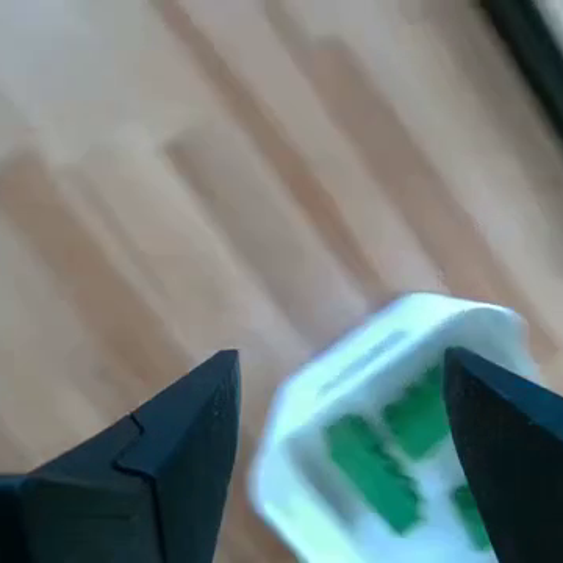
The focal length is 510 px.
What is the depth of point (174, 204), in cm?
28.5
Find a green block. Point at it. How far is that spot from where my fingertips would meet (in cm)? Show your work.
Where the fingertips would meet: at (346, 369), depth ≈ 10.9 cm
Green block: at (371, 468), depth ≈ 27.5 cm
Forward = object depth − fingertip depth = 27.5 − 10.9 = 16.6 cm
Right of the fingertips ≈ 3.0 cm
Down from the fingertips ≈ 8.2 cm
Total distance = √(forward² + right² + down²) = √(16.6² + 3.0² + 8.2²) = 18.8 cm
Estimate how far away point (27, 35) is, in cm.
26.5
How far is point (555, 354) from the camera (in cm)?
30.9
